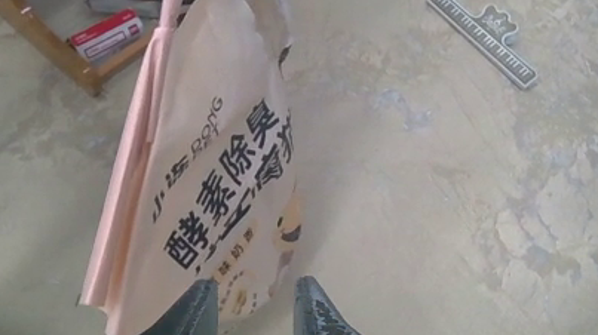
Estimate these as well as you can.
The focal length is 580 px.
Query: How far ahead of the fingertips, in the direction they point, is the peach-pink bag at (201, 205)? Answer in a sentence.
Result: The approach depth from the fingertips to the peach-pink bag is about 0.11 m.
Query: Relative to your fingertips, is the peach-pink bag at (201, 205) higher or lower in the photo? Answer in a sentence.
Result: In the photo, the peach-pink bag at (201, 205) appears higher than the fingertips.
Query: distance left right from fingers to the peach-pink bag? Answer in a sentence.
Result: The left/right gap between the gripper fingers and the peach-pink bag measures 0.03 m left.
